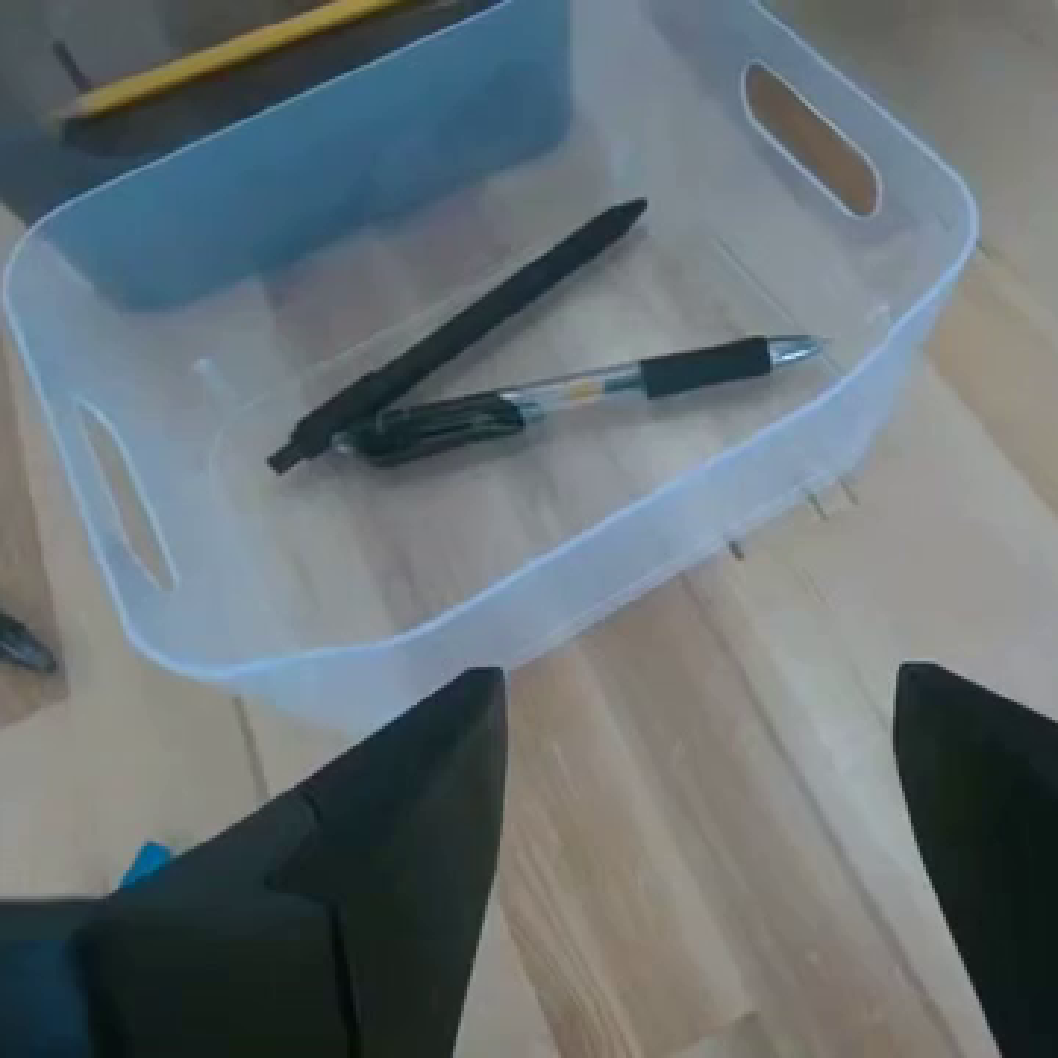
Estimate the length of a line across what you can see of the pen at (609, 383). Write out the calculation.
Actual size ≈ 13.8 cm
Edges: (346, 449), (805, 335)
Apparent size = √((805 − 346)² + (449 − 335)²) = 473 px
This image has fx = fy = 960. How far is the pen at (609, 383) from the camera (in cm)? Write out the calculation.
Depth = focal length × actual size / apparent size = 960 × 13.8 / 473 = 28.0 cm
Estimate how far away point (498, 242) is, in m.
0.320
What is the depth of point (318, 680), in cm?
19.3
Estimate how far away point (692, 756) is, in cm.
23.7
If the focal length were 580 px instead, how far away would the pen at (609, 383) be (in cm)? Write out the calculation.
Depth = focal length × actual size / apparent size = 580 × 13.8 / 473 = 16.9 cm
